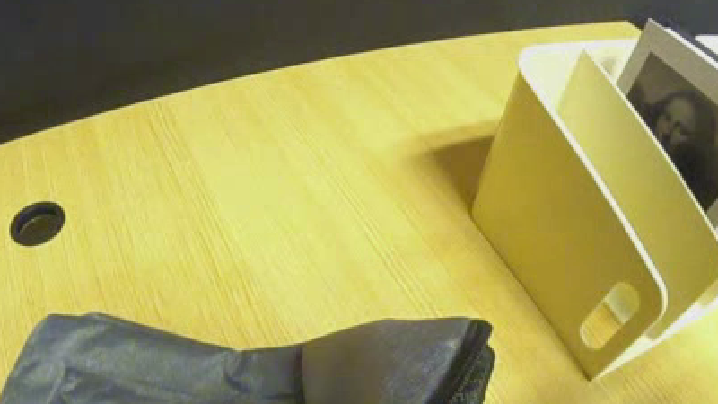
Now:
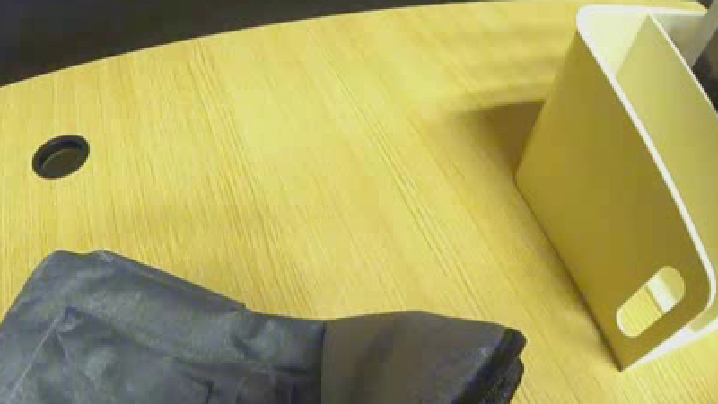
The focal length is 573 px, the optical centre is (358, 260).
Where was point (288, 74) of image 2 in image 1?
[246, 128]
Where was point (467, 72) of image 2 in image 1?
[417, 116]
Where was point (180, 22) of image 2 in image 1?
[139, 83]
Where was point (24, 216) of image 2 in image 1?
[8, 284]
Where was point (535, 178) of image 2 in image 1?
[491, 212]
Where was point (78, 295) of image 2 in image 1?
[75, 354]
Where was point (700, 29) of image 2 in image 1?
[633, 58]
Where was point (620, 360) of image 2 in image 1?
[587, 371]
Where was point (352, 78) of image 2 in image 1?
[308, 128]
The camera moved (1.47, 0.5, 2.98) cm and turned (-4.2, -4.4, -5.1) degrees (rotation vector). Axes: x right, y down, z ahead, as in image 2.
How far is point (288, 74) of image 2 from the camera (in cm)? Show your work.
In image 1: (246, 128)
Lens distortion: too large to triangulate
Depth by eye: about 57.3 cm
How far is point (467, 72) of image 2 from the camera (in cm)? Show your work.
In image 1: (417, 116)
Lens distortion: too large to triangulate
Depth by eye: about 60.6 cm
